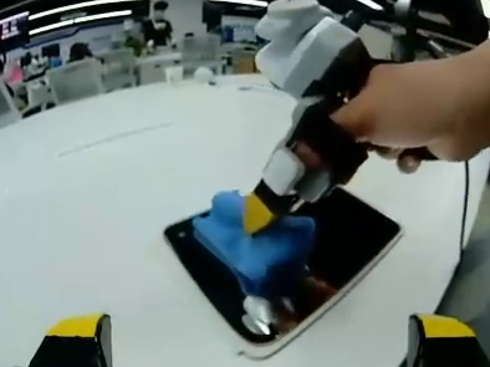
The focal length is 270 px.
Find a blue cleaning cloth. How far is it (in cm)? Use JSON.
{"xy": [268, 260], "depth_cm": 21.5}
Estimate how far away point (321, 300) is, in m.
0.20
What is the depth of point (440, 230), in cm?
28.6
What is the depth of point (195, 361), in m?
0.16
